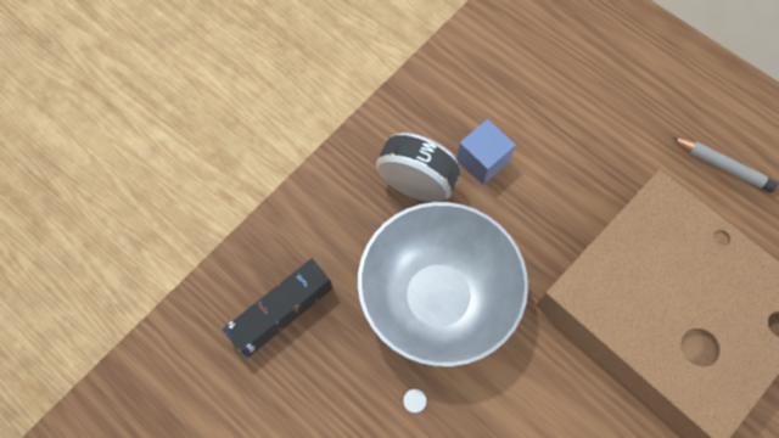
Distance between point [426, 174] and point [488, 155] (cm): 8.5 cm
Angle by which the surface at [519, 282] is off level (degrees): 70°
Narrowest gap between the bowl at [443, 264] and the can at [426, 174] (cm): 1.6 cm
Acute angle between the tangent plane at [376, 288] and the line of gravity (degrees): 35°
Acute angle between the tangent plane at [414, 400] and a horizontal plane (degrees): 0°
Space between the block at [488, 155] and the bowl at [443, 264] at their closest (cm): 5.8 cm
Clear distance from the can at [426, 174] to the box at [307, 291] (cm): 11.6 cm
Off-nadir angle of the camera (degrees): 21°
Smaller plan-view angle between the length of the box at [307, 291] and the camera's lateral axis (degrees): 41°
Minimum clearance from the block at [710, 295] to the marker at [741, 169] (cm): 6.9 cm
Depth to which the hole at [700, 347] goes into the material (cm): 1.0 cm
